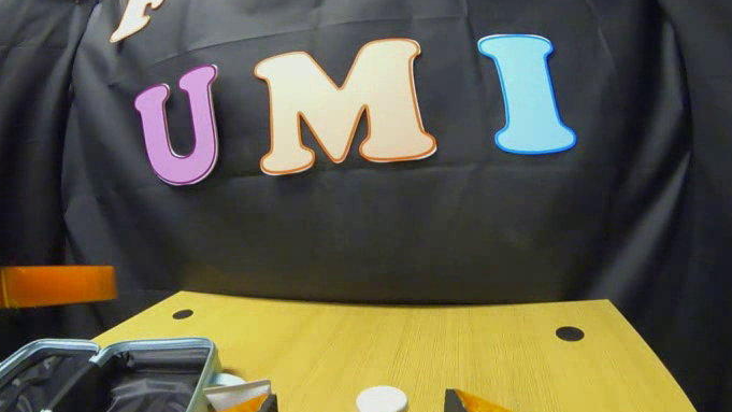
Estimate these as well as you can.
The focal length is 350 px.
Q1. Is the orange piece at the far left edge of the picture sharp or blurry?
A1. It looks blurry.

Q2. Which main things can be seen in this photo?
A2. Colourful cut-out letters on a black cloth, a wooden tabletop, a dark-lined container, a round white object and some orange parts at the edges are in view.

Q3. Less than 30 cm between the lens and pixel [170, 321]?
A3. No

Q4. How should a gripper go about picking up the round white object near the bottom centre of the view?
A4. Centre the jaws on either side of it and close them gently so that it doesn't slip or tip.

